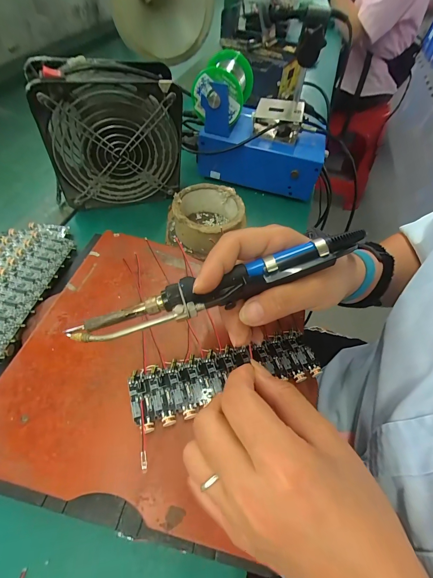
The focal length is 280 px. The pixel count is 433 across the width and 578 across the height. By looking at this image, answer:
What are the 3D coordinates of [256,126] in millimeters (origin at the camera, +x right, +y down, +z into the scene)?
(59, -237, 412)

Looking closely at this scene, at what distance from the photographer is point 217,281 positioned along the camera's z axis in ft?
0.590

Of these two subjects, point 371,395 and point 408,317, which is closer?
point 408,317

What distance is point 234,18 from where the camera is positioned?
0.571m

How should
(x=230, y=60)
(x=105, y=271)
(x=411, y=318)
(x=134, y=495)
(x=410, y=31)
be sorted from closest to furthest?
1. (x=134, y=495)
2. (x=411, y=318)
3. (x=105, y=271)
4. (x=230, y=60)
5. (x=410, y=31)

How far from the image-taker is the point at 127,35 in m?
0.502

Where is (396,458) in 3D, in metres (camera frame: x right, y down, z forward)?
(0.121, 0.114, 0.190)

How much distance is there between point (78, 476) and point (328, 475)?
0.519ft

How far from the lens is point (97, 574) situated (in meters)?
0.185

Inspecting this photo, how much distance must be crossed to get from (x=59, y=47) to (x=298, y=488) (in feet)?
3.038

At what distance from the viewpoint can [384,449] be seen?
199 millimetres

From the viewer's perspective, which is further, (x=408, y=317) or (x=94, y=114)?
(x=94, y=114)

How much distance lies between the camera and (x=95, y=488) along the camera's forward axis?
0.183 meters

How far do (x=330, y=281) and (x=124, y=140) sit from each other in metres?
0.273

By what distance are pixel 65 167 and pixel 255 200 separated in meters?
0.267

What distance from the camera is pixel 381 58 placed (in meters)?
1.089

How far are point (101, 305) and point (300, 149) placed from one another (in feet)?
1.117

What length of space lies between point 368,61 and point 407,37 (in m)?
0.133

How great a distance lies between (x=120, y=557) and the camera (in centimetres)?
19.0

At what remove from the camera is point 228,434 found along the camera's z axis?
14.4 cm

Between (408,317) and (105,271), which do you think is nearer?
(408,317)

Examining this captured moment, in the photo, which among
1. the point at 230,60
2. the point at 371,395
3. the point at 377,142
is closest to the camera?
the point at 371,395

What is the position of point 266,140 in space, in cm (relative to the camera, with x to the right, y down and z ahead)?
(7.2, -21.5, 40.6)
